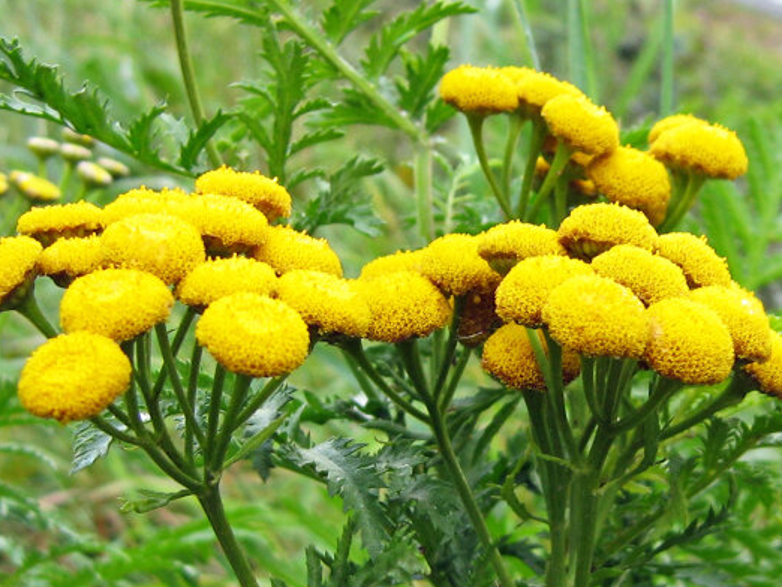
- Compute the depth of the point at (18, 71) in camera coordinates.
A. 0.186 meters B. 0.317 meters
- A. 0.186 meters
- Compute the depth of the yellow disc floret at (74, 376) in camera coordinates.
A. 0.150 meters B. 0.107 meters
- A. 0.150 meters
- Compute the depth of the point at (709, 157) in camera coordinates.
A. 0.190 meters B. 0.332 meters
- A. 0.190 meters
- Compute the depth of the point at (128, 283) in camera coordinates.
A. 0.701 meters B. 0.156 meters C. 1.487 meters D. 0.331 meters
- B. 0.156 meters
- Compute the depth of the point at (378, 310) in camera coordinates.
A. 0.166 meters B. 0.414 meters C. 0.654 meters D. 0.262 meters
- A. 0.166 meters
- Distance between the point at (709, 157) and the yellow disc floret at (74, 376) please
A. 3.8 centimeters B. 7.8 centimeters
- B. 7.8 centimeters
